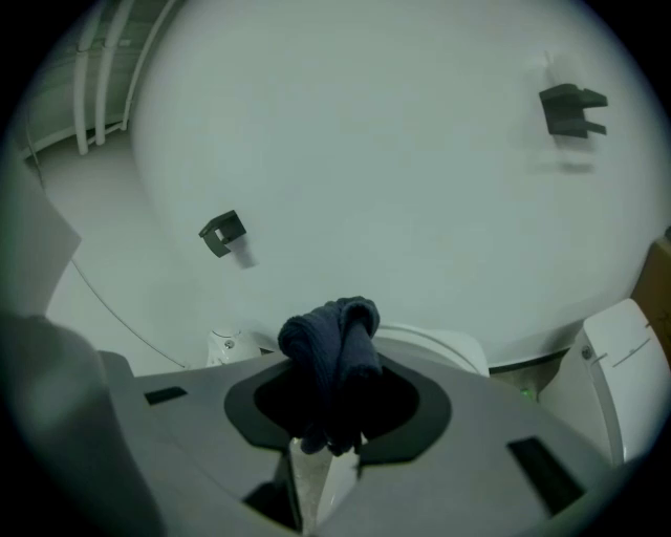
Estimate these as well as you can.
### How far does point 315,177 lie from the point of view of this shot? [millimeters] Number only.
377

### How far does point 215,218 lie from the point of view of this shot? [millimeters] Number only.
460

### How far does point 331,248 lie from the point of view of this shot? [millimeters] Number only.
478

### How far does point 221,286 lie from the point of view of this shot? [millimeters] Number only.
876

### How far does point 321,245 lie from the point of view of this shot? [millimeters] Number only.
487

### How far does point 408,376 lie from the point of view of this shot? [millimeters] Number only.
66

